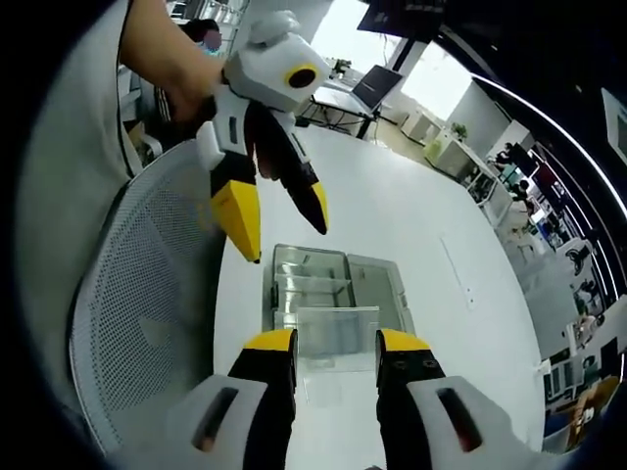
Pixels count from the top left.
distance camera point <279, 288>

Point <279, 288> lies at roughly 28.1 cm from the camera.

Please report the distance between the lens and point <234, 180>.

In camera coordinates, point <234, 180> has a depth of 10.0 cm.

Estimate depth: point <422, 203>.

The depth at point <422, 203> is 67.1 cm.

What distance is point <488, 134> from the camera at?

The distance between the camera and point <488, 134> comes out to 410.9 cm.

Say whether point <461, 261> is located less than 80 cm from the camera that shot this. Write 1 for yes and 0 for no.

1

